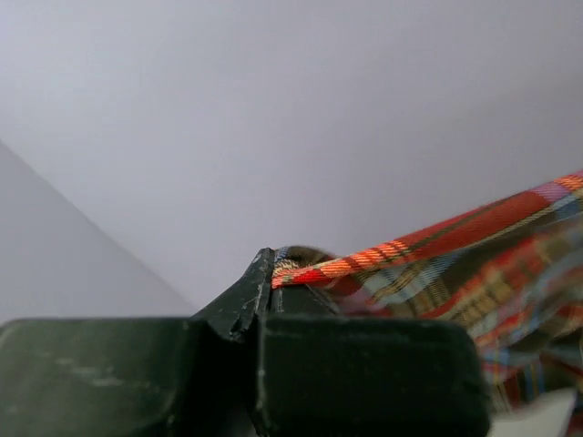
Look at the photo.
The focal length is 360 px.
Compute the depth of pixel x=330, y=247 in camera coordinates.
41.0 cm.

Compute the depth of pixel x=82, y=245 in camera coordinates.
36.1 cm.

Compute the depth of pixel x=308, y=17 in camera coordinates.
27.1 cm.

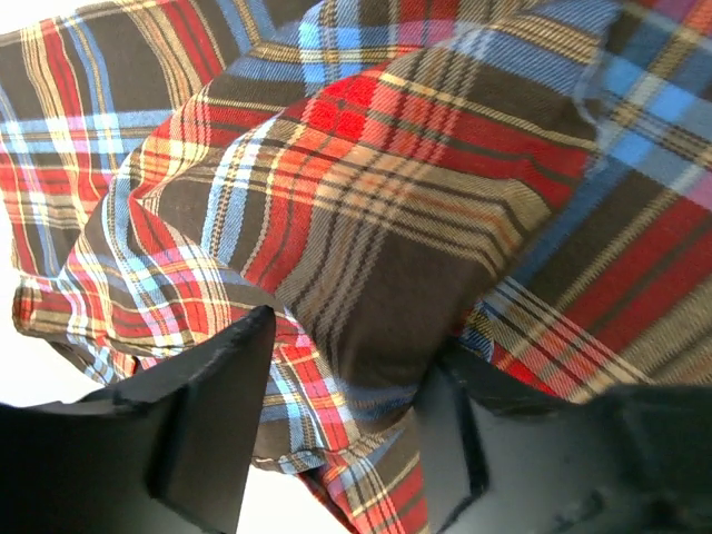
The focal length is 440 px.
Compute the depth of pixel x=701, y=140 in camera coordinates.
10.6 cm.

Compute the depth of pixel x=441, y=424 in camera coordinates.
8.1 cm.

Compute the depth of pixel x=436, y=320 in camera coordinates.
10.9 cm.

